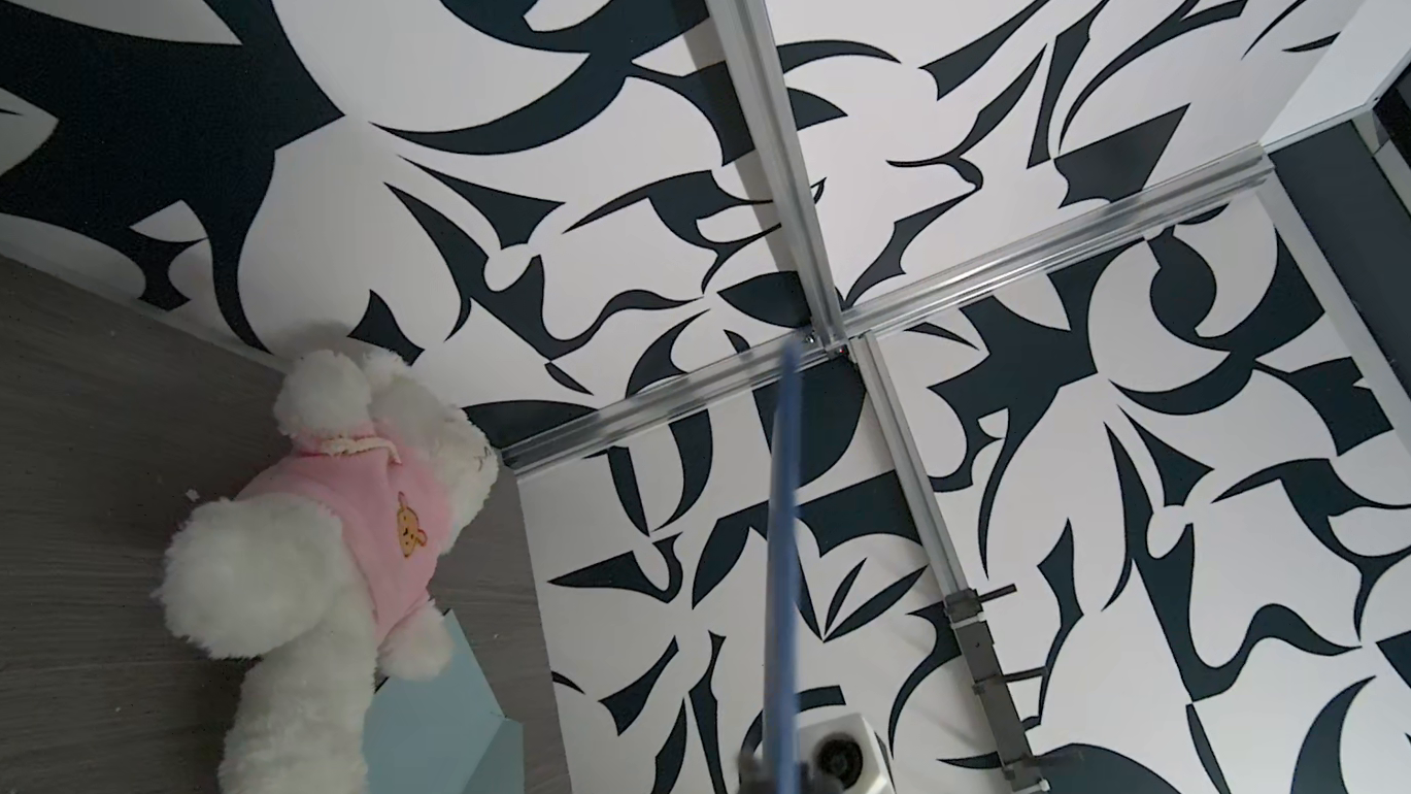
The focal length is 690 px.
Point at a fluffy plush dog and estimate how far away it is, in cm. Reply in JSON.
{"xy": [300, 567], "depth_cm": 31.3}
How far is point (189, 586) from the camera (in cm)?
29.1
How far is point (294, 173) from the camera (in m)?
0.414
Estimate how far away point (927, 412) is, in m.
0.812
